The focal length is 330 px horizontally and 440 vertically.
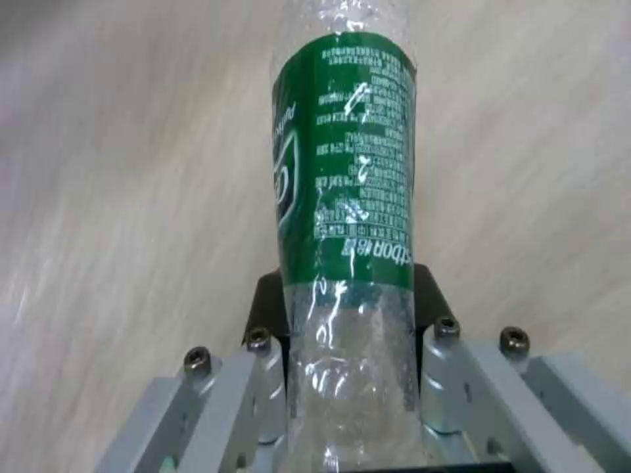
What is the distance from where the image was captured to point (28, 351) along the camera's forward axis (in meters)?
0.196

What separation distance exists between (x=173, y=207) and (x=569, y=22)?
335mm

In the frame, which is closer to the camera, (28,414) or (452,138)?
(28,414)

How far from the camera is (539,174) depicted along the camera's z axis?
0.709ft

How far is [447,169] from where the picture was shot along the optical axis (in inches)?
8.79

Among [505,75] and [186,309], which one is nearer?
[186,309]

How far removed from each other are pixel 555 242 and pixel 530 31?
15.1 cm

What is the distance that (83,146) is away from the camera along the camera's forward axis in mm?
256

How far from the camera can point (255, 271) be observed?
0.673 feet

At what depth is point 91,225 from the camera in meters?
0.228

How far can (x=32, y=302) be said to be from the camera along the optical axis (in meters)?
0.209

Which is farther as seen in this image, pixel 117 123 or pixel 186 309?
pixel 117 123

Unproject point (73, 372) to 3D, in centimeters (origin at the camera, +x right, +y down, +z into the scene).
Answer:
(-14.3, 6.2, 19.0)

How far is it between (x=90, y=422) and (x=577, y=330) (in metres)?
0.273

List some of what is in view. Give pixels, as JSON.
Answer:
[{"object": "green label", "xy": [346, 177]}]

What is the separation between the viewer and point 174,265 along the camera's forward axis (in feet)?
0.692

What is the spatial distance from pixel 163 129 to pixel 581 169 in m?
0.303

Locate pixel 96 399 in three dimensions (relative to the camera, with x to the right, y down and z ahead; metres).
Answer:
(-0.124, 0.071, 0.183)
